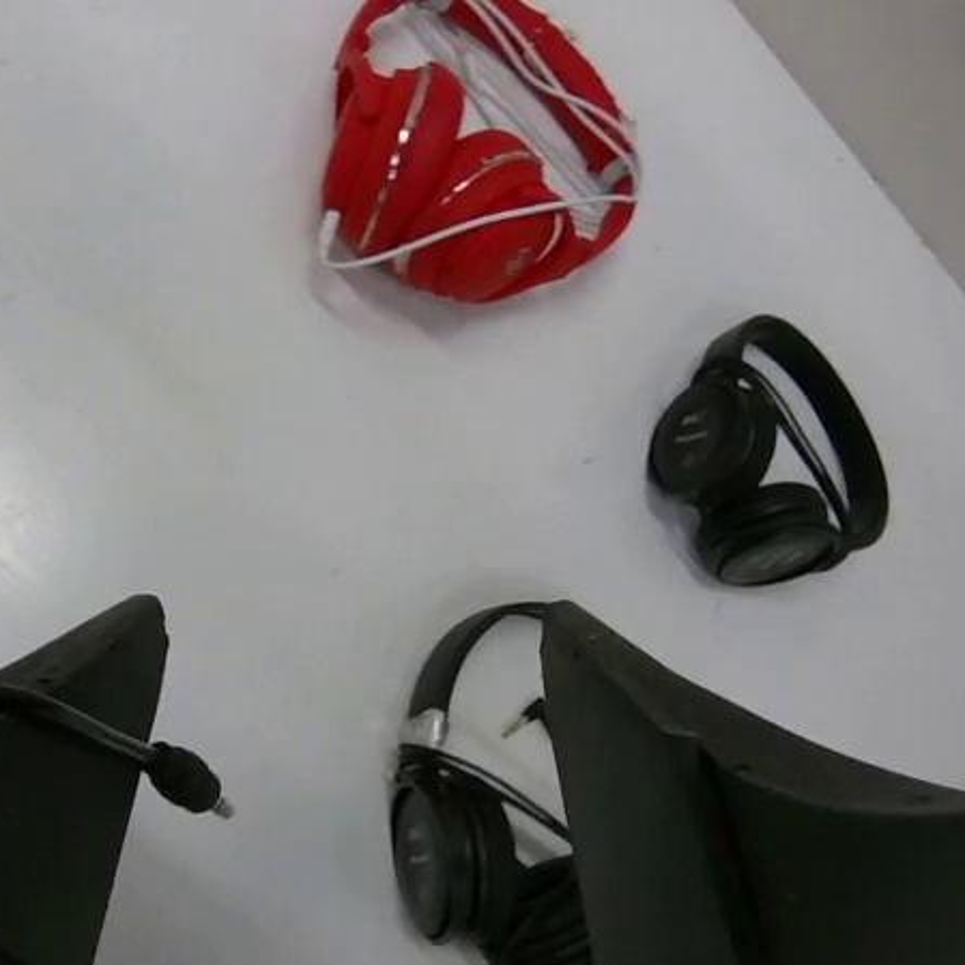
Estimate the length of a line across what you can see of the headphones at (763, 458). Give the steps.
True size ≈ 13.2 cm
Endpoints: (704, 360), (830, 568)
Apparent size = √((830 - 704)² + (568 - 360)²) = 243 px
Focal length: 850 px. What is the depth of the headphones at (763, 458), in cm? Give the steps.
Depth = focal length · true size / apparent size = 850 · 13.2 / 243 = 46.2 cm
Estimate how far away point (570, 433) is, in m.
0.46
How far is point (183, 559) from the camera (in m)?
0.37
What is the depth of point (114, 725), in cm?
12.3
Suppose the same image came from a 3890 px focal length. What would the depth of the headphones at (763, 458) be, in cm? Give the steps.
Depth = focal length · true size / apparent size = 3890 · 13.2 / 243 = 211.3 cm
